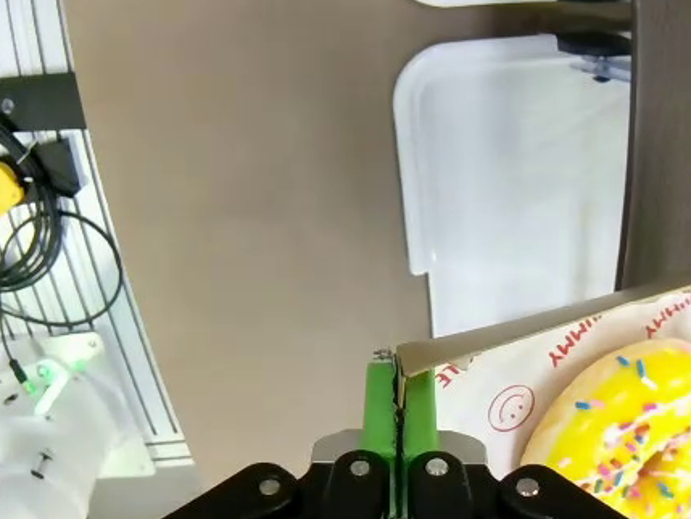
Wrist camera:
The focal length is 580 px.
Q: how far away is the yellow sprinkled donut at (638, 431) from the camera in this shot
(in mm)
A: ~157 mm
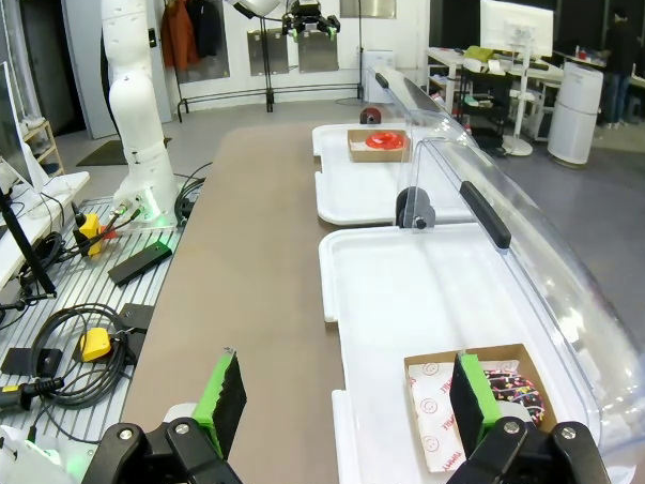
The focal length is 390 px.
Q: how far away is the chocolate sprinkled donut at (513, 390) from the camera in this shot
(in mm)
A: ~334 mm
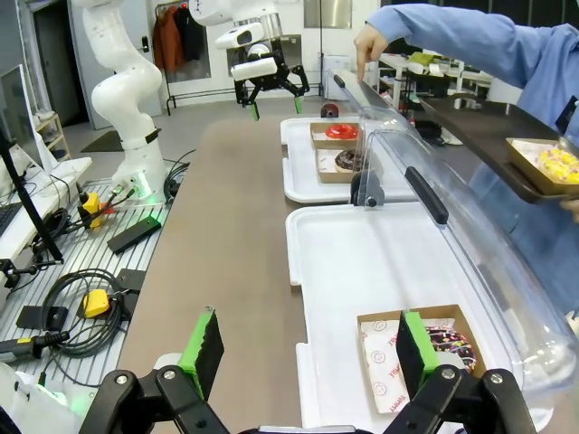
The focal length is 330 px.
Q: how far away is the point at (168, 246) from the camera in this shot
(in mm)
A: ~567 mm
